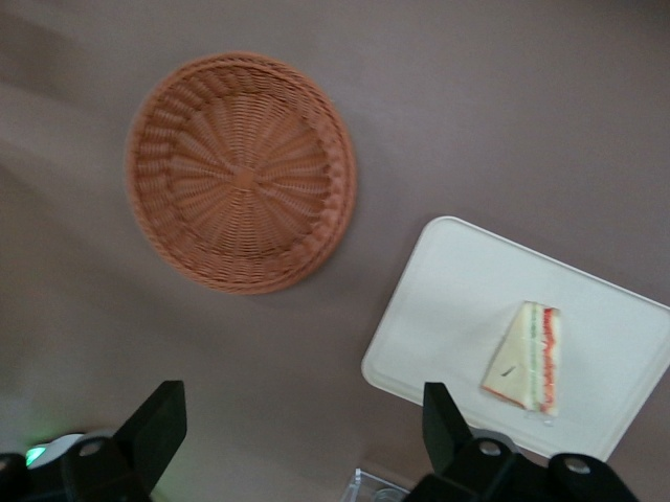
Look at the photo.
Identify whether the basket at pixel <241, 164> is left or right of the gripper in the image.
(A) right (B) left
B
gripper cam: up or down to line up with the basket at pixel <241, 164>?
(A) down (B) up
B
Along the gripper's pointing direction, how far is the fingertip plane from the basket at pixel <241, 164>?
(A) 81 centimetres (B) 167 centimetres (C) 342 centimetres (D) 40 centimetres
D
